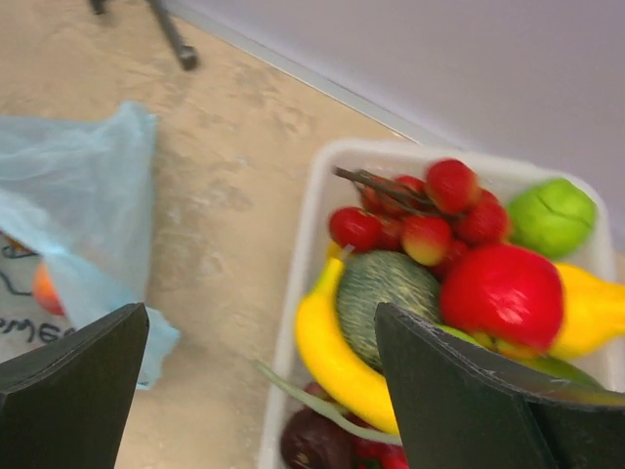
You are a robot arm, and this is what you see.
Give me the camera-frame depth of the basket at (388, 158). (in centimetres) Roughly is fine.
40
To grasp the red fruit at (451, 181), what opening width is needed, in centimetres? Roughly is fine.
4
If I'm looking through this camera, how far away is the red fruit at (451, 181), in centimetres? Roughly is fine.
33
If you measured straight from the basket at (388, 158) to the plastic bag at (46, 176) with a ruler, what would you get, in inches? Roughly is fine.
11
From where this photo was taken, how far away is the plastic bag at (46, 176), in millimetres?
295
